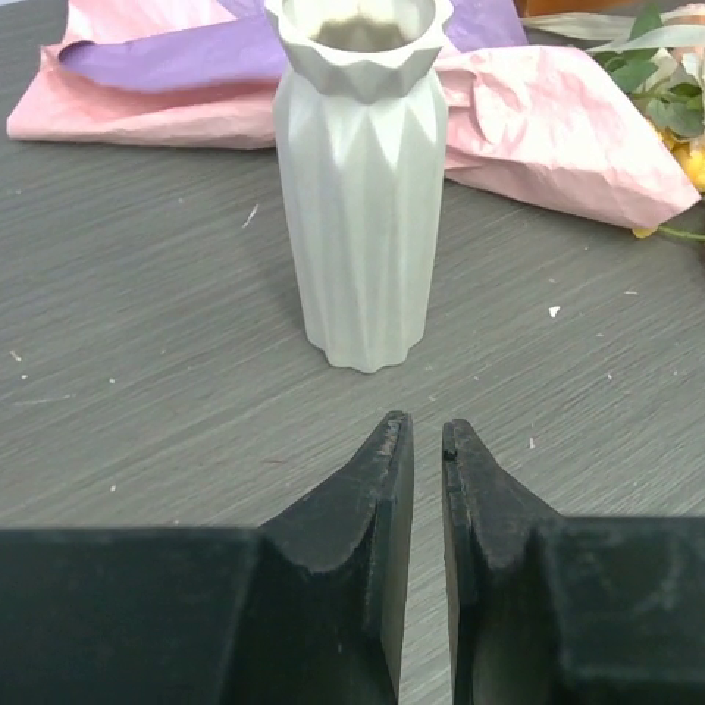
Input: If a curtain were drawn across the photo starting from the right edge, would the green stem seen at (670, 231) be hidden before the centre is?
A) yes
B) no
Output: A)
Input: If an ultrasonic sensor beside the lens pinged both, which echo would return first: the vase seen at (359, 96) or the green stem seen at (670, 231)?
A) the vase
B) the green stem
Output: A)
Input: To stack the vase seen at (359, 96) on top of the green stem seen at (670, 231), which way across the picture must the vase seen at (359, 96) be moved, right or left?
A) right
B) left
Output: A)
